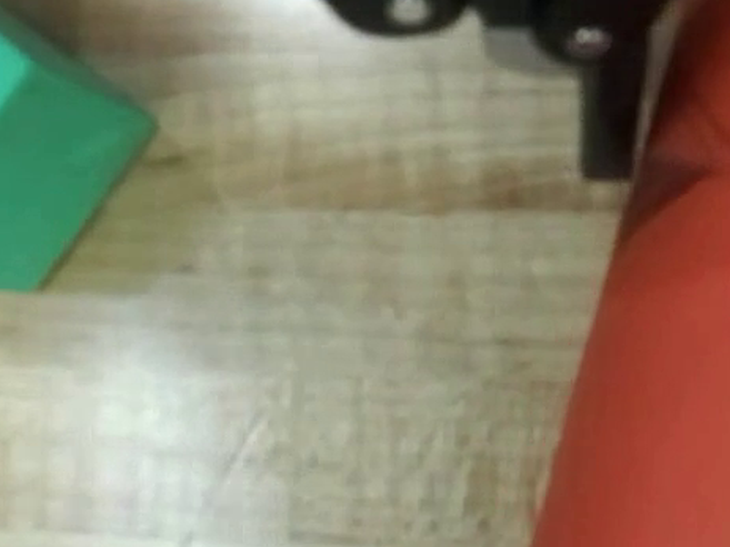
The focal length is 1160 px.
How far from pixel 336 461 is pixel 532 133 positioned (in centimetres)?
5.9

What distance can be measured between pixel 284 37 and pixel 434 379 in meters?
0.06

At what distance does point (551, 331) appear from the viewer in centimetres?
17.6

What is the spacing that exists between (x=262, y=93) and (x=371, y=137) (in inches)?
0.75

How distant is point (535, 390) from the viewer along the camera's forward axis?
0.18 meters

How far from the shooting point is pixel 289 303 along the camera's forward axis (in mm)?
185

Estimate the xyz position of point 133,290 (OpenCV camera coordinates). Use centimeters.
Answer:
(-3.6, 0.3, 19.1)

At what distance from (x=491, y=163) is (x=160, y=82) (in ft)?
0.18

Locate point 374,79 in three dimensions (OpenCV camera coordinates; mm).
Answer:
(2, -31, 184)

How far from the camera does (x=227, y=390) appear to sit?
187 mm

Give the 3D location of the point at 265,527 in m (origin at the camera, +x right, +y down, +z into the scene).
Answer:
(-0.015, 0.039, 0.185)

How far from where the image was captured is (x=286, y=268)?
7.31 inches

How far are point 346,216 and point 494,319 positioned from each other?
2.8 cm

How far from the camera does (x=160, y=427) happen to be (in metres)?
0.19

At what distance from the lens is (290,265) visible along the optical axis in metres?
0.19

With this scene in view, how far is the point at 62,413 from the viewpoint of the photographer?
19.2cm

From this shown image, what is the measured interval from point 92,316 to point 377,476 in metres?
0.05

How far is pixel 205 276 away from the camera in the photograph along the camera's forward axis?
18.8 centimetres
